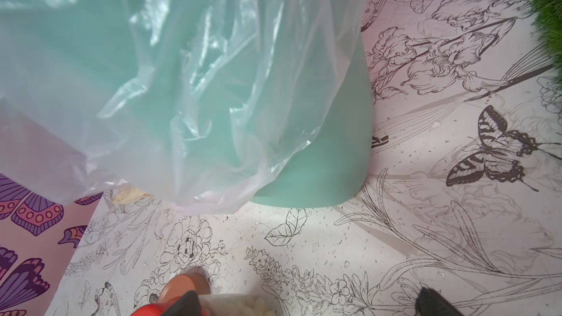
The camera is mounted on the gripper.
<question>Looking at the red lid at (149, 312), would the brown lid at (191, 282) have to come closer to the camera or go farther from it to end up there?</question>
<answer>closer</answer>
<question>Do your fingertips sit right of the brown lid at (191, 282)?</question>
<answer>Yep</answer>
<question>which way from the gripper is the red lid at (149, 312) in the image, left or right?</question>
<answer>left</answer>
